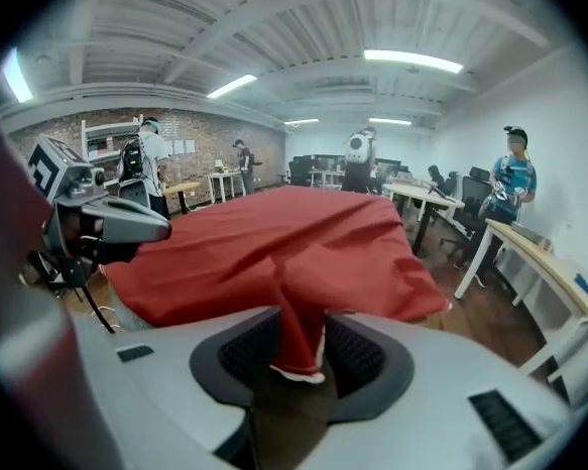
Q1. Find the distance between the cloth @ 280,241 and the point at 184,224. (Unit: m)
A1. 0.37 m

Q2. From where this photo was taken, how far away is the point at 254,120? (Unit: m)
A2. 4.23 m

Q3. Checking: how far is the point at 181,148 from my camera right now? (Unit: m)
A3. 2.69 m

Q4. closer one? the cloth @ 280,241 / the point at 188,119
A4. the cloth @ 280,241

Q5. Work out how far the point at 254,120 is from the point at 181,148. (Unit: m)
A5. 2.69 m

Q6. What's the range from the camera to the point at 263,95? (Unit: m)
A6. 3.12 m

